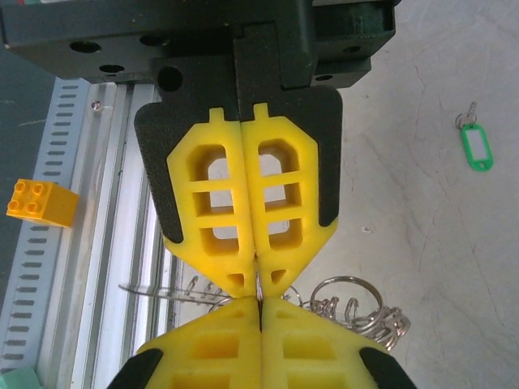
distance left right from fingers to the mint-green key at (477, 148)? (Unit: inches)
8.1 in to the right
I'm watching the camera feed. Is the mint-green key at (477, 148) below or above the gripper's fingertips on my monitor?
above
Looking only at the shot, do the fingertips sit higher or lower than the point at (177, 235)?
lower
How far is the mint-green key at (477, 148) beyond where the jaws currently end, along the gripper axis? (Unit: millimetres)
roughly 220 mm
